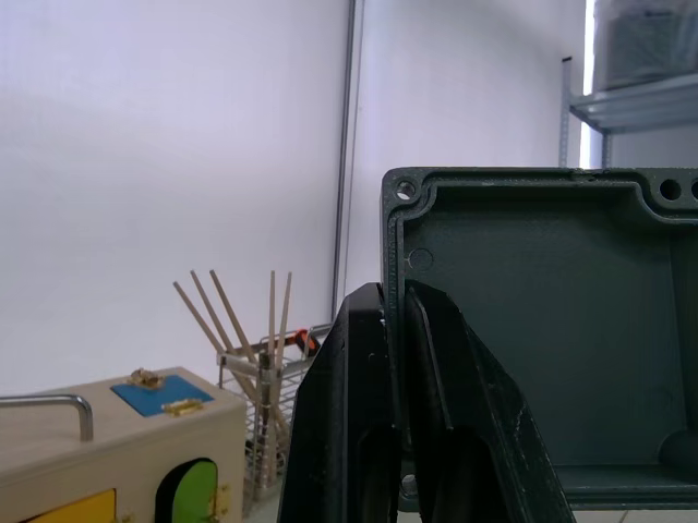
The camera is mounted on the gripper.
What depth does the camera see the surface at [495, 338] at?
roughly 106 mm
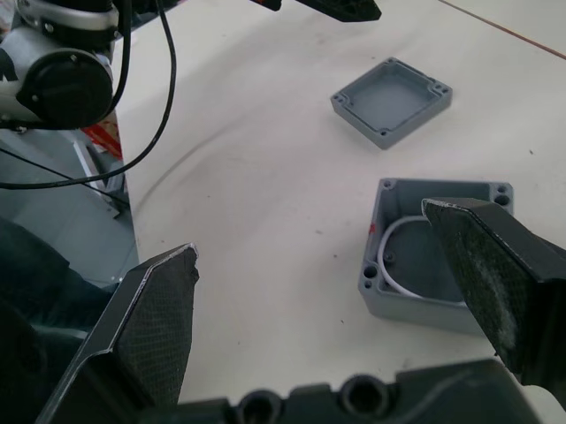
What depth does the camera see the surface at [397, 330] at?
roughly 202 mm
